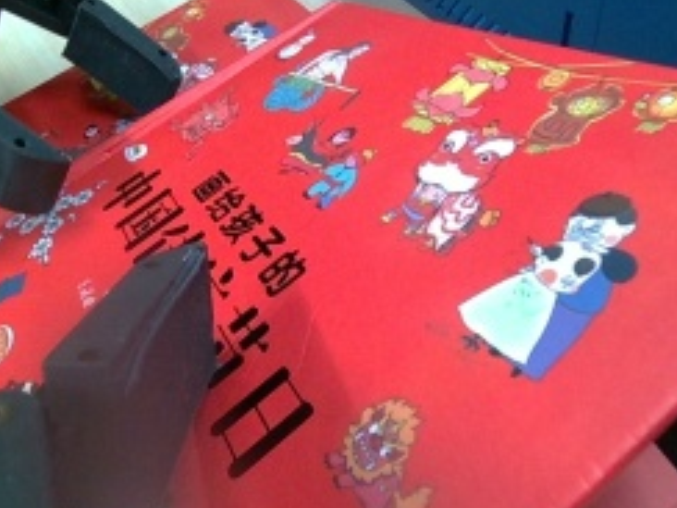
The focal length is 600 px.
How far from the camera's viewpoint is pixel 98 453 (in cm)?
6.4

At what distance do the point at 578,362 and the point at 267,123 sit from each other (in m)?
0.114

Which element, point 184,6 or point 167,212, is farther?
point 184,6

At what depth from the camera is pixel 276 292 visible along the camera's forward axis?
0.332 feet

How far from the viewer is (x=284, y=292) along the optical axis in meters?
0.100

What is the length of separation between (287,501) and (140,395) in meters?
0.022

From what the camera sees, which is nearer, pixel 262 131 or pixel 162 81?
pixel 262 131

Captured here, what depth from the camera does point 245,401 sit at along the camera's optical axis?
0.088 meters

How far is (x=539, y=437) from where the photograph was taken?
0.214ft

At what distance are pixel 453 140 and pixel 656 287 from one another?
50mm

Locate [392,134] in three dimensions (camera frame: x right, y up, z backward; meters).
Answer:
(0.011, 0.025, -0.124)

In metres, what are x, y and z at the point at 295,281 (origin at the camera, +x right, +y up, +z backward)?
(-0.007, -0.005, -0.101)

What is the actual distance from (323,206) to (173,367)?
0.157 ft

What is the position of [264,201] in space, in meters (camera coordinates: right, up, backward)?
(-0.015, 0.011, -0.128)

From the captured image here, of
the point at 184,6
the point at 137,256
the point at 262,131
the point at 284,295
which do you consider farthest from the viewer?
the point at 184,6

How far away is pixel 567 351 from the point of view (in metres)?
0.071

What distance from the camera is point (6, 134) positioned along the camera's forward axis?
14.9cm

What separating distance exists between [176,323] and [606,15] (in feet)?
0.488

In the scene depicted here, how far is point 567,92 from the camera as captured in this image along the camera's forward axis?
0.350ft

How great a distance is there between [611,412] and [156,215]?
0.117 metres

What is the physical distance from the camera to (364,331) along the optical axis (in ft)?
0.285

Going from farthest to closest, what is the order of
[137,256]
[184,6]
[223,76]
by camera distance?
[184,6] → [223,76] → [137,256]
